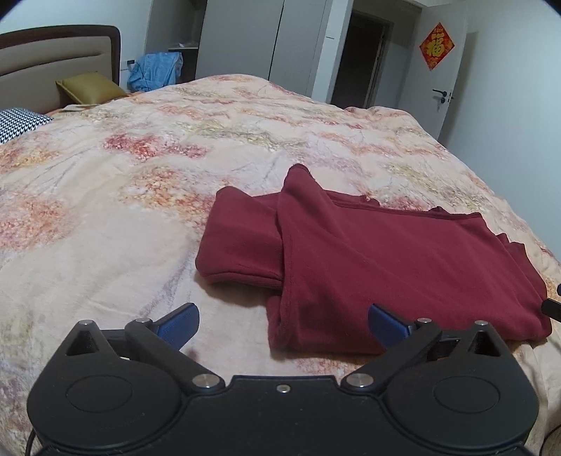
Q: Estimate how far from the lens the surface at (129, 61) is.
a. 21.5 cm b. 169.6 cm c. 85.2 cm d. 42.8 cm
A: b
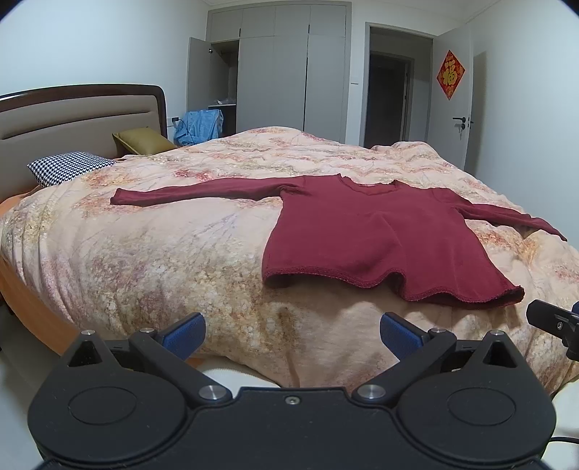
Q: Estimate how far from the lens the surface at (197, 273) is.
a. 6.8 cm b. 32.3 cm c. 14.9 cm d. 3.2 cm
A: b
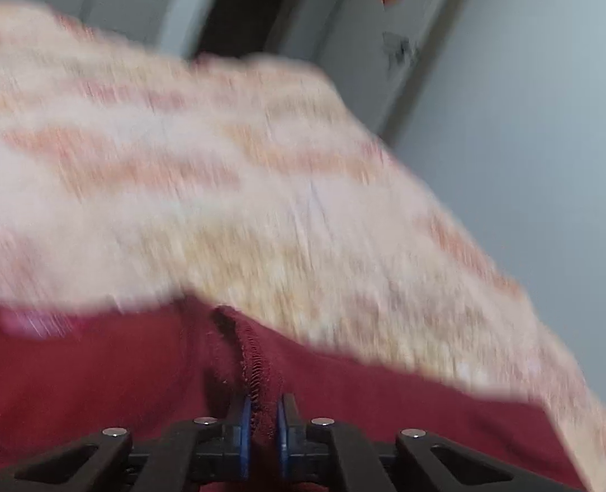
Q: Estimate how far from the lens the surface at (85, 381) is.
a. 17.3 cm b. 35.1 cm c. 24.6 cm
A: a
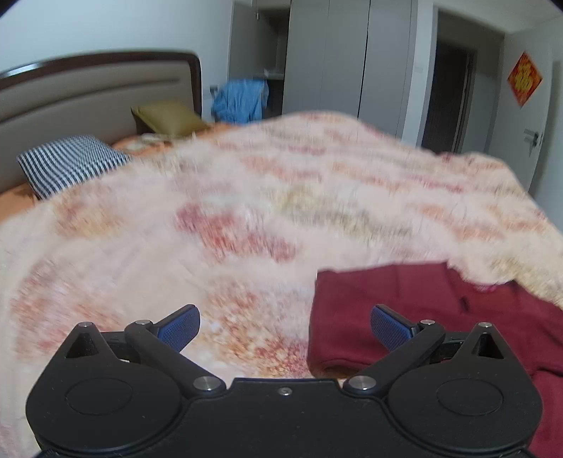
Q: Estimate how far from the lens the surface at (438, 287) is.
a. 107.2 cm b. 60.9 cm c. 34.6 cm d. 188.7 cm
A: c
